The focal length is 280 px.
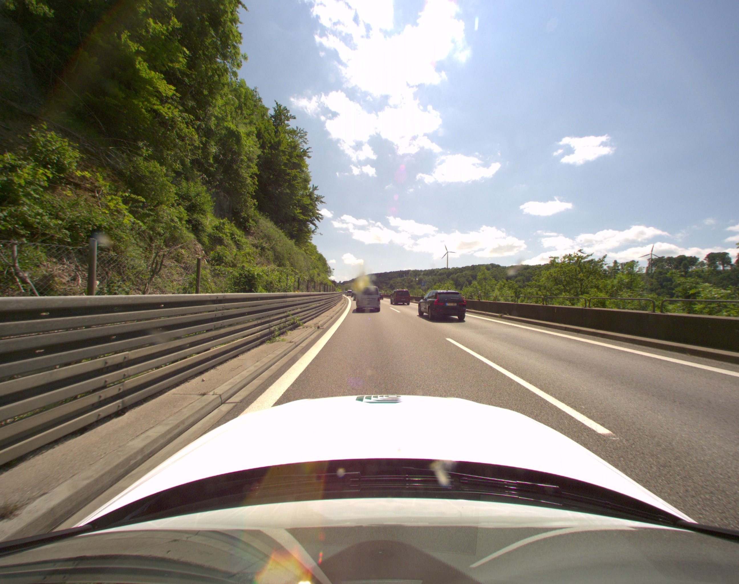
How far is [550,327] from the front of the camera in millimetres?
11338

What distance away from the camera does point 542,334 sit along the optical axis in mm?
9676

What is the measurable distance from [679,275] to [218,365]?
23065 mm

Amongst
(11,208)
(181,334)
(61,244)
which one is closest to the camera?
(181,334)

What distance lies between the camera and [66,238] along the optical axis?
7.33m

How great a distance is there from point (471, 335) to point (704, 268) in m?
14.8

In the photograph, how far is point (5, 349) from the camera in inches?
84.3

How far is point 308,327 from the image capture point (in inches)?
432

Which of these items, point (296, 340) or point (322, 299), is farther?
point (322, 299)

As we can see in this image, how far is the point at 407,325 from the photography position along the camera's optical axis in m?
12.5

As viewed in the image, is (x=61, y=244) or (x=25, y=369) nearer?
(x=25, y=369)

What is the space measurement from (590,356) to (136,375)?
8.35 metres

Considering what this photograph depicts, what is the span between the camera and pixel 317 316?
15.7 meters

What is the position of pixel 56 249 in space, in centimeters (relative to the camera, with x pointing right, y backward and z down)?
(-823, -716, -104)

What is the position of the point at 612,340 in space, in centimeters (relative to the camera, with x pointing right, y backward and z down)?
(713, -829, 148)

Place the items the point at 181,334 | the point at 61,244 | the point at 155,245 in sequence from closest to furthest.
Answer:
the point at 181,334 < the point at 61,244 < the point at 155,245

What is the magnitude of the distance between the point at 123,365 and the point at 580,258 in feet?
94.4

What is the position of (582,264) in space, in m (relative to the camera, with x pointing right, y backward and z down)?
(17.85, -23.70, -2.17)

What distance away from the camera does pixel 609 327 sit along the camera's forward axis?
929 centimetres

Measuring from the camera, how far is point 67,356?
2553mm

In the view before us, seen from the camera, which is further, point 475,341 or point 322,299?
point 322,299

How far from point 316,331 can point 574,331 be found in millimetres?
9522

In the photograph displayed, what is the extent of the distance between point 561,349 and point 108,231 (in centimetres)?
1327
